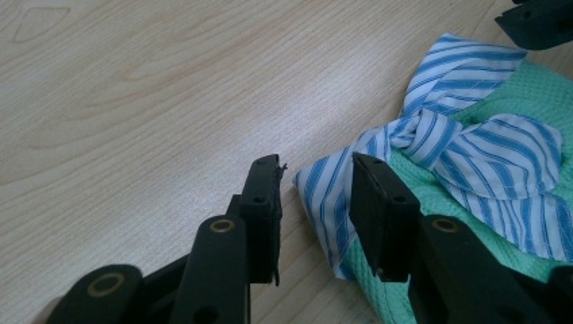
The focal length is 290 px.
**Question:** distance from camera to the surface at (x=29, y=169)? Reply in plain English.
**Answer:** That's 13.5 centimetres.

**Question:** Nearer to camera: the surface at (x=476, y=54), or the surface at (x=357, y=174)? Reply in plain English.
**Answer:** Looks like the surface at (x=357, y=174).

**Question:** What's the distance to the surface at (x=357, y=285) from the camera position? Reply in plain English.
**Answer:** About 13.8 centimetres from the camera.

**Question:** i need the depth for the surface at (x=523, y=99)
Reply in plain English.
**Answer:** Estimated at 14.4 centimetres.

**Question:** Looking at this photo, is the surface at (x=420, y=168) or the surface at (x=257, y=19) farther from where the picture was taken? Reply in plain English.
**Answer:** It's the surface at (x=257, y=19).

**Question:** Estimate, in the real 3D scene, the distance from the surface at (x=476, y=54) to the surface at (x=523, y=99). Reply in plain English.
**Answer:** Roughly 3.2 centimetres in a straight line.

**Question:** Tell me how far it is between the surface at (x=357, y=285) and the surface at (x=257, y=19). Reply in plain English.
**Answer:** Roughly 14.6 centimetres in a straight line.

